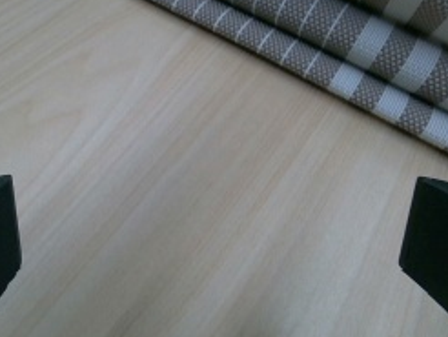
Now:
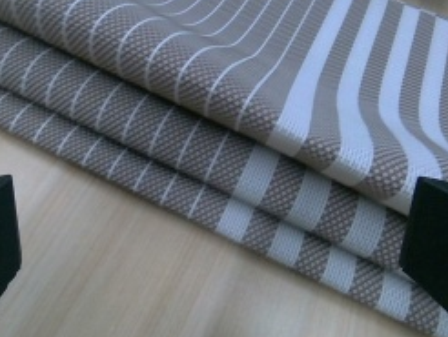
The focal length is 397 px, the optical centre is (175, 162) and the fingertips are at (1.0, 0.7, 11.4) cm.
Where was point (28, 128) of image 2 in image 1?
out of view
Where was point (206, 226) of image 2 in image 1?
[321, 82]
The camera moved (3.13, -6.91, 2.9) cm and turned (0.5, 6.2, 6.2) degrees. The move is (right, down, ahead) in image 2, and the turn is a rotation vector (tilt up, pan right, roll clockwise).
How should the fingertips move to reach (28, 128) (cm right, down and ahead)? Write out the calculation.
In image 1: out of view, so can't triangulate
Depth by eye ≈ 17.9 cm
Right of the camera = (x - centre x) * depth / focal length = (28 - 175) * 17.9 / 397 = -6.6 cm
Down from the camera = (y - centre y) * depth / focal length = (128 - 162) * 17.9 / 397 = -1.5 cm
From the fingertips = (right, down, depth) - fingertips = (-6.6, -1.5, 17.9) - (1.0, 0.7, 11.4) = (-7.6, -2.2, 6.5) cm
If I closed now, would that point be between the fingertips? no
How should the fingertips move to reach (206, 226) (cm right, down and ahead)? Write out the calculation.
In image 1: (321, 82)
Lens distortion: small
With the camera's turn undone = (321, 82) rotated by (-0.5, -6.2, -6.2) degrees = (265, 76)
Disparity in y = 76 - 226 = -150 px
Pixels from centre = 76 - 162 = -86 px
Depth = (focal length * move down - pixels from centre * move ahead) / disparity = (397 * (-6.91) - (-86) * 2.9) / (-150) = (-2743.27 - (-249.4)) / (-150) = -2493.87 / (-150) = 16.6 cm
Right of the camera = (x - centre x) * depth / focal length = (206 - 175) * 16.6 / 397 = 1.3 cm
Down from the camera = (y - centre y) * depth / focal length = (226 - 162) * 16.6 / 397 = 2.7 cm
From the fingertips = (right, down, depth) - fingertips = (1.3, 2.7, 16.6) - (1.0, 0.7, 11.4) = (0.3, 2.0, 5.2) cm
If I closed now, would that point be between the fingertips? no
